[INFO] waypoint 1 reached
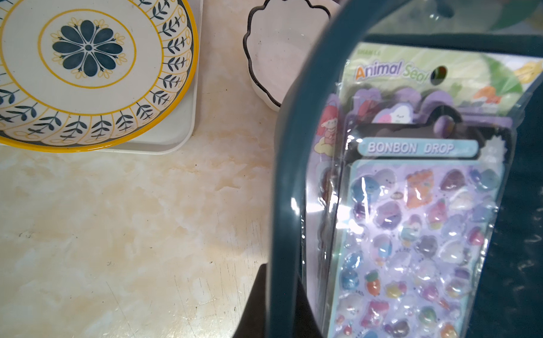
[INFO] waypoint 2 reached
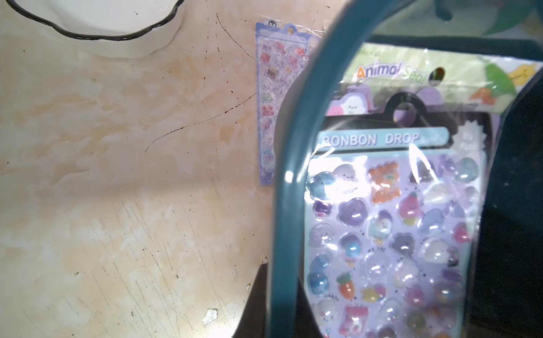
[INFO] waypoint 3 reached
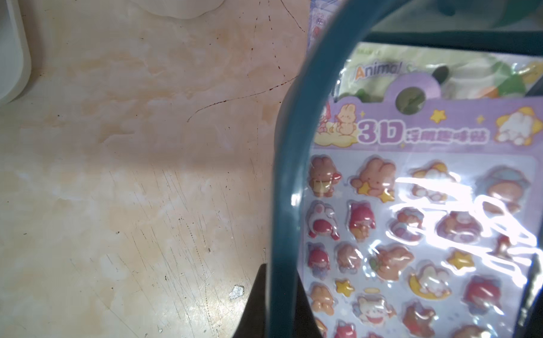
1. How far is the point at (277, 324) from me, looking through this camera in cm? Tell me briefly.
The point at (277, 324) is at a depth of 6.3 centimeters.
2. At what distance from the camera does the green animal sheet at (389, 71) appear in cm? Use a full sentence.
Looking through the camera, the green animal sheet at (389, 71) is about 7.7 centimeters away.
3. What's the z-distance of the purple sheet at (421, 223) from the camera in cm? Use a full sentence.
The distance between the lens and the purple sheet at (421, 223) is 9.2 centimeters.
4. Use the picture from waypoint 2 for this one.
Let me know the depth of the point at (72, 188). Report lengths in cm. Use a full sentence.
In camera coordinates, the point at (72, 188) has a depth of 17.1 centimeters.
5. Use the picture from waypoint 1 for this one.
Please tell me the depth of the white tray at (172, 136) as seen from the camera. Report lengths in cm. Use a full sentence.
Looking through the camera, the white tray at (172, 136) is about 21.4 centimeters away.
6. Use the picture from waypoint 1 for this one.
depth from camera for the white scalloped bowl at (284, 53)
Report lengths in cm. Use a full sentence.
Relative to the camera, the white scalloped bowl at (284, 53) sits at a depth of 25.9 centimeters.
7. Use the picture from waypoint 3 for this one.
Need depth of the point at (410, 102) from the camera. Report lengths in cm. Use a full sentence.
Relative to the camera, the point at (410, 102) sits at a depth of 7.9 centimeters.
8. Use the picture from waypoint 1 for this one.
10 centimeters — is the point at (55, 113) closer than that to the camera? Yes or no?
No
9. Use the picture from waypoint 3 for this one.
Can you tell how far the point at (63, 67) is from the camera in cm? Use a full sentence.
The estimated depth of the point at (63, 67) from the camera is 16.2 centimeters.
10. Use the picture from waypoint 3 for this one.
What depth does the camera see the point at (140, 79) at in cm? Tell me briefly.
The point at (140, 79) is at a depth of 17.5 centimeters.
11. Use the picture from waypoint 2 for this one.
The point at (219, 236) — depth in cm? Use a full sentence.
The point at (219, 236) lies at roughly 20.0 centimeters from the camera.
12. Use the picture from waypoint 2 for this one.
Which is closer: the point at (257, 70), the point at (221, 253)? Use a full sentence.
For the point at (257, 70) versus the point at (221, 253), closer to the camera is the point at (221, 253).
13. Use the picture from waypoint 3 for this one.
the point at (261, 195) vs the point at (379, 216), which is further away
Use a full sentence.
Looking at the point at (261, 195) and the point at (379, 216), the one further back is the point at (261, 195).
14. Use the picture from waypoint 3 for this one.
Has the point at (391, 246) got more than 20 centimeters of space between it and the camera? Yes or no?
No
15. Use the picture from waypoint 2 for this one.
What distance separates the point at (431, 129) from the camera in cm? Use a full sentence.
The z-distance from the camera to the point at (431, 129) is 9.4 centimeters.
